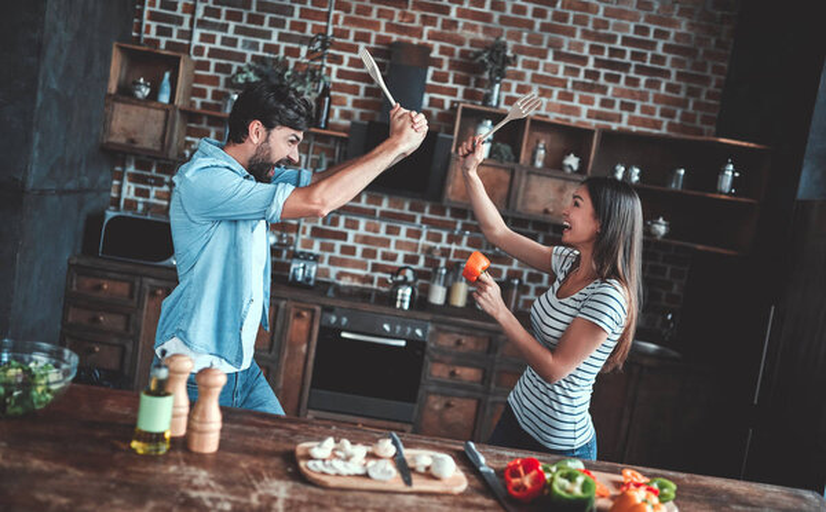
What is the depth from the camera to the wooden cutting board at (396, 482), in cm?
140.6
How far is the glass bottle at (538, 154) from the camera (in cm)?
415.2
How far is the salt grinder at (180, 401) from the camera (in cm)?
143.5
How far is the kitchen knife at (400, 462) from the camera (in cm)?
149.6
